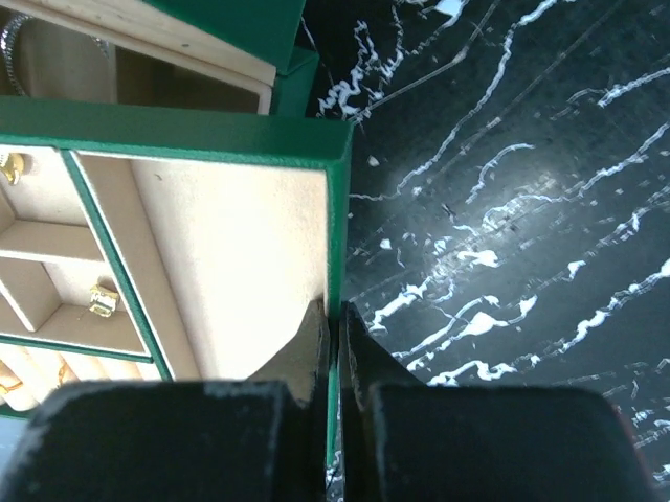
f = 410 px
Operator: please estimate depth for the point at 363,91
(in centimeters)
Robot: 19.1
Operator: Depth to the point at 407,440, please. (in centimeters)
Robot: 3.1
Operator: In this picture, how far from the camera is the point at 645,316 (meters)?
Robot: 0.231
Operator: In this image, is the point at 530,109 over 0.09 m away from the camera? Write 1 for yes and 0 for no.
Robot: 1
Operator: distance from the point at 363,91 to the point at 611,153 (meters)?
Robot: 0.118
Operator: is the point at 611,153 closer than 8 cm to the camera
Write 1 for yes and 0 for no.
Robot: 0
